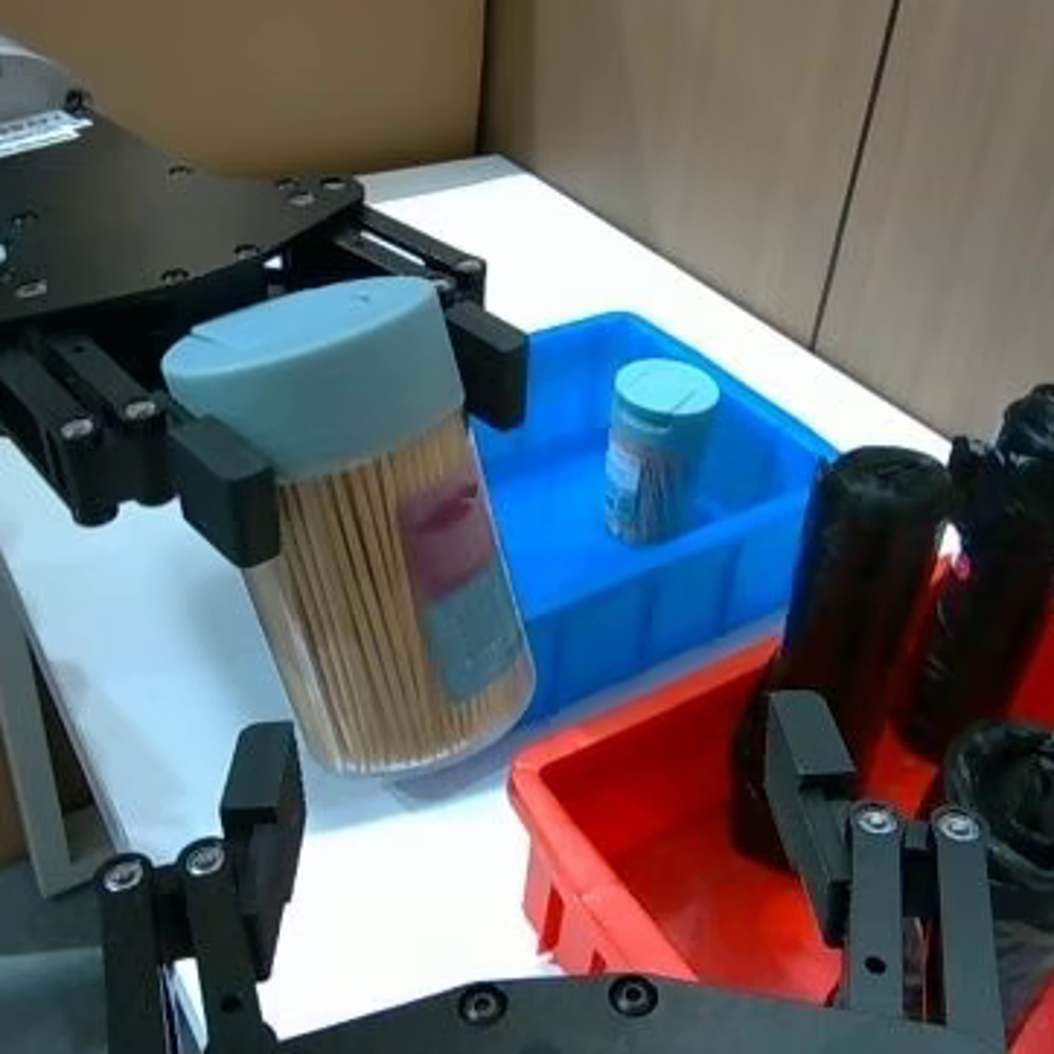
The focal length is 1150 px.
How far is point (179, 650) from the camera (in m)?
0.48
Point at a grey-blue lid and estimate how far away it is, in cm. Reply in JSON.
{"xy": [333, 374], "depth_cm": 18.0}
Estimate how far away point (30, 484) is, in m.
0.56
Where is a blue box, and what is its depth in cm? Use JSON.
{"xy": [612, 607], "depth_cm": 45.2}
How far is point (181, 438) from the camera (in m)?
0.18
